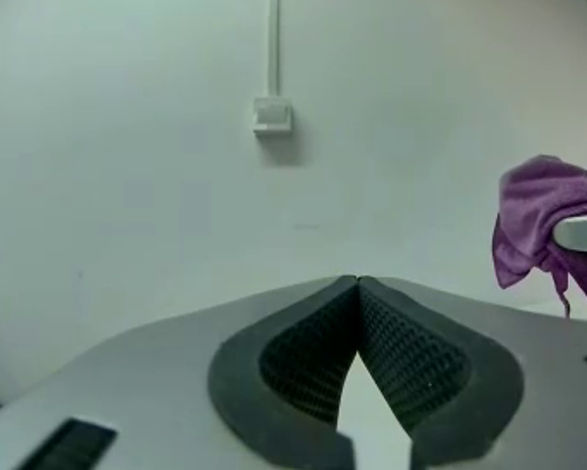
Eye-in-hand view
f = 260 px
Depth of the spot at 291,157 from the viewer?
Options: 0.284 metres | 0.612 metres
0.612 metres
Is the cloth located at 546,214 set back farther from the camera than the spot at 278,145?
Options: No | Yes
No
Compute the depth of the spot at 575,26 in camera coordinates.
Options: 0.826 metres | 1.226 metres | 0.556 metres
0.556 metres
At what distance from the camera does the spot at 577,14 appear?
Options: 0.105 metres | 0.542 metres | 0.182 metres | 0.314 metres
0.542 metres
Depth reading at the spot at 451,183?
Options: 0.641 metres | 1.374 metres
0.641 metres
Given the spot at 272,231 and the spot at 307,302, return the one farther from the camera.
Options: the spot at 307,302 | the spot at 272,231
the spot at 272,231
